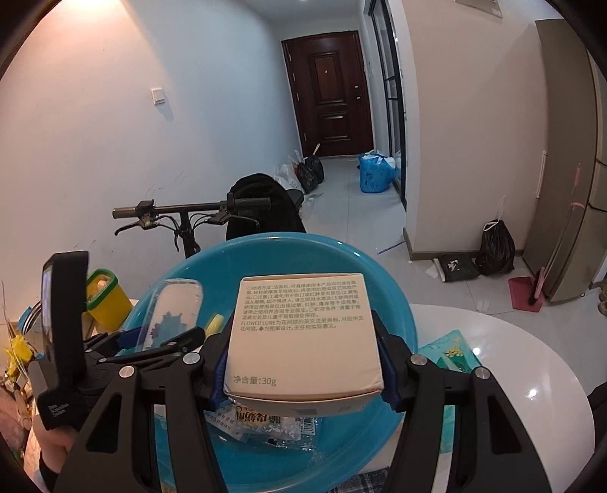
whats closer to the camera the spot at pixel (331, 387) or the teal packet at (452, 349)
The spot at pixel (331, 387).

Is it more than 10 cm from the camera to the phone case at (173, 315)? Return a boolean.
True

Kindly provide the distance between the teal packet at (452, 349) and the spot at pixel (210, 192). (Unit: centimeters)
Around 146.0 cm.

Tell me the distance between the spot at pixel (277, 394) and the phone case at (173, 315). (Unit: centimeters)
Around 19.1 cm.

